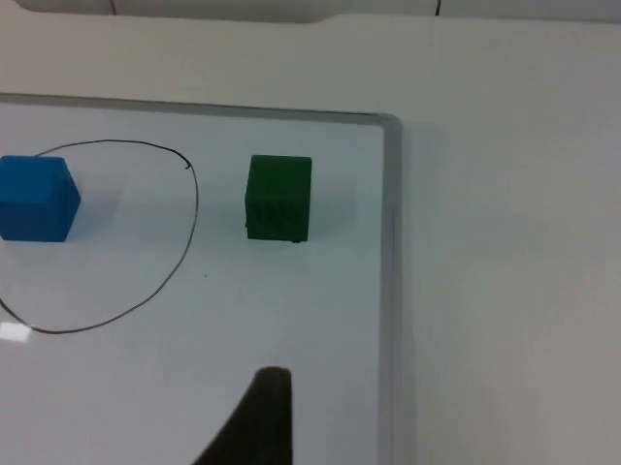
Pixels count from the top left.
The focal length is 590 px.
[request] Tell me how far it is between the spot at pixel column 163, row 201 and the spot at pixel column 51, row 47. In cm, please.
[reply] Around 28.9 centimetres
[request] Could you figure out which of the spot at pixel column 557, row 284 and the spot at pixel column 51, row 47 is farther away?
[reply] The spot at pixel column 51, row 47
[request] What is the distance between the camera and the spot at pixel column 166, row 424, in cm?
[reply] Around 38.0 centimetres
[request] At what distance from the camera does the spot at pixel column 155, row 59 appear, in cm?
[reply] Around 64.8 centimetres
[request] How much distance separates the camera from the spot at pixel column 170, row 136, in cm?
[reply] Around 56.2 centimetres
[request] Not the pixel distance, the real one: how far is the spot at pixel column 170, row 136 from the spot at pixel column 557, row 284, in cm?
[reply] Around 36.4 centimetres
